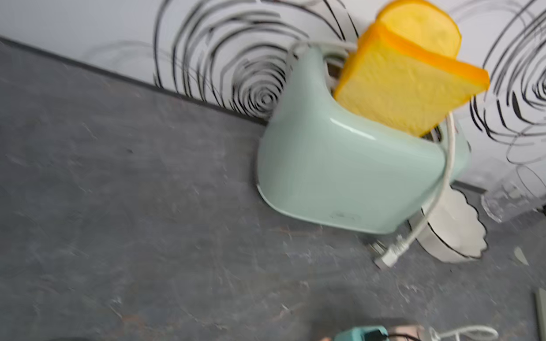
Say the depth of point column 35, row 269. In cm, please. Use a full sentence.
The camera is separated from point column 35, row 269 by 27.2 centimeters.

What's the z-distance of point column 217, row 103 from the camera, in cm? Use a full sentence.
Seen from the camera, point column 217, row 103 lies at a depth of 50.9 centimeters.

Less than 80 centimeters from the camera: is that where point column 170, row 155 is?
Yes.

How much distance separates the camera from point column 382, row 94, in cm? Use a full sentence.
Measured from the camera, point column 382, row 94 is 26.6 centimeters away.

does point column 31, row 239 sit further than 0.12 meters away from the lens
Yes.

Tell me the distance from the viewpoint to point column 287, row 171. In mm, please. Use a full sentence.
The depth of point column 287, row 171 is 329 millimeters.

